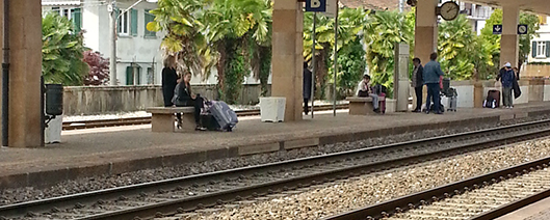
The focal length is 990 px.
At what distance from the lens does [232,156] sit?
56.4 feet

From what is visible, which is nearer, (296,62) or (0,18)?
(0,18)

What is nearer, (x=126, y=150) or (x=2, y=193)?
(x=2, y=193)

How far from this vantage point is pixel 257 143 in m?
18.1

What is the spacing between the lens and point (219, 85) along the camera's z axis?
36.8 metres

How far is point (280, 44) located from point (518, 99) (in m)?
18.7

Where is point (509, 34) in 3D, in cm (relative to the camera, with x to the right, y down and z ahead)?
(905, -293, 3880)

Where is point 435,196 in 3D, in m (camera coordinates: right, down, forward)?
(2.03, 1.10, 12.85)

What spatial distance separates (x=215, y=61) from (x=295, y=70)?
1288 centimetres

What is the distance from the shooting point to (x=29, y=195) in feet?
40.4

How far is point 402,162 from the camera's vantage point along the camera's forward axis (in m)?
17.1

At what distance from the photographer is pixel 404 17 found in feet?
146

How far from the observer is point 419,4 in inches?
1257

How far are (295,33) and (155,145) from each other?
7.90 meters

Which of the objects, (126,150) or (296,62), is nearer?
(126,150)

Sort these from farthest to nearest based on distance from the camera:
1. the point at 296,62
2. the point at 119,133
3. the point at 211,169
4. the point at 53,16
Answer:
the point at 53,16
the point at 296,62
the point at 119,133
the point at 211,169

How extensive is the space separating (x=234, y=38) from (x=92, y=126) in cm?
1337

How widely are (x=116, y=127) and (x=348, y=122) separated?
5.67 metres

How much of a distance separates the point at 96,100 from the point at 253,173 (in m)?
15.7

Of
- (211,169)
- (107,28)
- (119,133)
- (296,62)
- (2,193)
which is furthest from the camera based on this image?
(107,28)

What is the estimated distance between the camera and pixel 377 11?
4688 centimetres

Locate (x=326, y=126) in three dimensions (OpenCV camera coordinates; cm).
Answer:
(119, 37, 2306)

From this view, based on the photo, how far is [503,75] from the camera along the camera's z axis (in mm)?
34201
